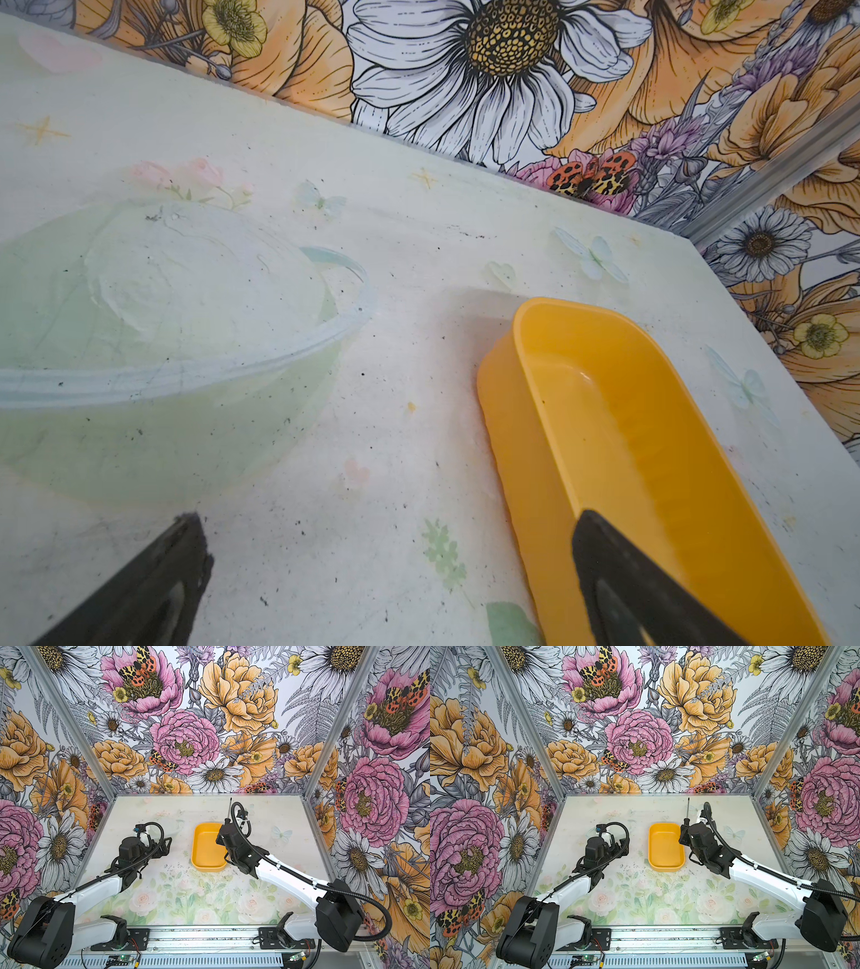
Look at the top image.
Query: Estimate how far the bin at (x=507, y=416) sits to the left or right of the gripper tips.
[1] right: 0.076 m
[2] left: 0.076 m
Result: [1]
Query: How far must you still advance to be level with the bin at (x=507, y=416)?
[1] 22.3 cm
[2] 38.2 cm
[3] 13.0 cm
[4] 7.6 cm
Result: [3]
